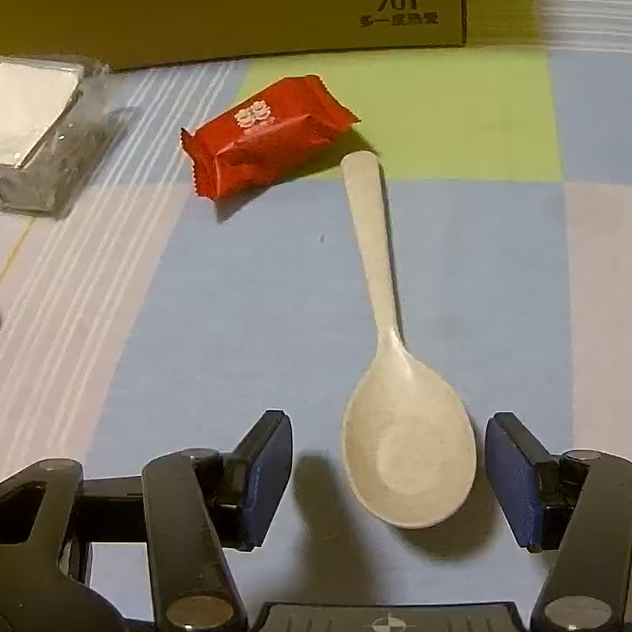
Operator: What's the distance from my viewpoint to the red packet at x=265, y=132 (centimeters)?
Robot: 24.3 centimeters or so.
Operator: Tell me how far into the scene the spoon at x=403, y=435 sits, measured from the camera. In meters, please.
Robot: The spoon at x=403, y=435 sits about 0.151 meters away.
